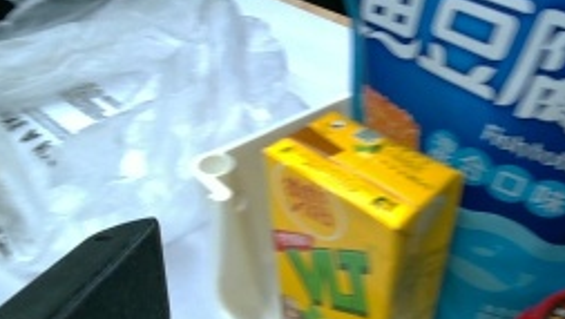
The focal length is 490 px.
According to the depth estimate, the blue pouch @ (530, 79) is one hundred fifty-eight millimetres from the camera.
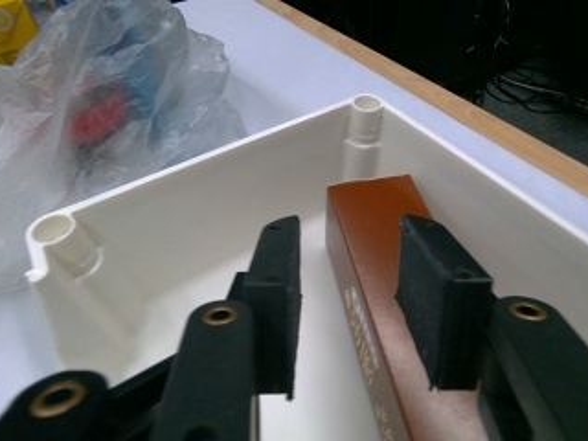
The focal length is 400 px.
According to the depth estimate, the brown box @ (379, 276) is one hundred eighty millimetres from the camera.
